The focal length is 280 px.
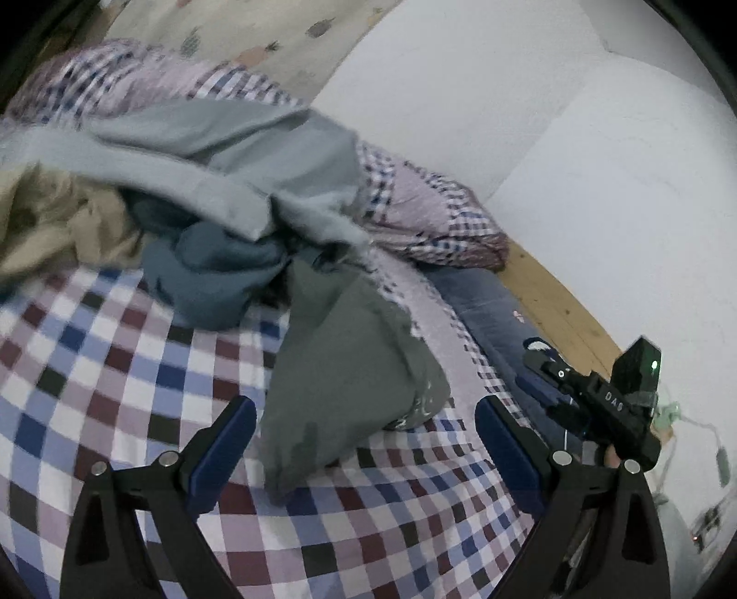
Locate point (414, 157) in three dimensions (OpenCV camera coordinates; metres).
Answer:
(0.238, -0.753, 1.150)

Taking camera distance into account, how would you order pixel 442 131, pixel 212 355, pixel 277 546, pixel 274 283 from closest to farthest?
1. pixel 277 546
2. pixel 212 355
3. pixel 274 283
4. pixel 442 131

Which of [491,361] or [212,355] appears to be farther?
[491,361]

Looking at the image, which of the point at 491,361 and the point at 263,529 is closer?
the point at 263,529

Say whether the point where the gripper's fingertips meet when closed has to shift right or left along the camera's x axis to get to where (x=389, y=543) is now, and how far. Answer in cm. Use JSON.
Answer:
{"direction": "right", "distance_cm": 2.2}

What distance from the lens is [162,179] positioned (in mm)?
236

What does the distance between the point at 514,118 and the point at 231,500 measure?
1.764m

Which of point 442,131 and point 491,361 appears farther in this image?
point 442,131

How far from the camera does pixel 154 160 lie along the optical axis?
235 mm

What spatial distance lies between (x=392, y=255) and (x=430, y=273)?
0.228 meters

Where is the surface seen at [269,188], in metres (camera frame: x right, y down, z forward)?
(-0.195, -0.271, 0.521)

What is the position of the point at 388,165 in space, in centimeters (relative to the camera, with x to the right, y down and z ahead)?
(7.8, -47.7, 78.4)

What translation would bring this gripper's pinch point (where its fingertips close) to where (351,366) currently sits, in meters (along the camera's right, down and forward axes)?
(-0.011, 0.010, 0.140)

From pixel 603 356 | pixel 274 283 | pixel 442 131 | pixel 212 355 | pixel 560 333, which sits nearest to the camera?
pixel 212 355

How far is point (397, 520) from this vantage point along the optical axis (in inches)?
8.15

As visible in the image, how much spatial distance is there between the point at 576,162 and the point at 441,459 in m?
1.575

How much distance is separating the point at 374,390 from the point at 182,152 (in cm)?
59.1

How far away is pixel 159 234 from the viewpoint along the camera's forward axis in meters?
0.272

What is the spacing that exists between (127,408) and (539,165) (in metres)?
1.804

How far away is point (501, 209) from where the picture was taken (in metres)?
1.343

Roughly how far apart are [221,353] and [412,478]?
24.3cm

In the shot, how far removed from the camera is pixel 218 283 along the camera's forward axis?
0.243m

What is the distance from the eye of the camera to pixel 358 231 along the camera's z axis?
427 millimetres

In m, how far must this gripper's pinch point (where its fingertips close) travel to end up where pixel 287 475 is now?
0.105

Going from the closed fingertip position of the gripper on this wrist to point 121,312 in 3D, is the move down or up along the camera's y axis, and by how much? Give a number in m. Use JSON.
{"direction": "up", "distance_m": 0.041}

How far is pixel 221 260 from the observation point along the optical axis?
257mm

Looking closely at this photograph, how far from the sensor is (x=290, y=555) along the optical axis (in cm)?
13.3
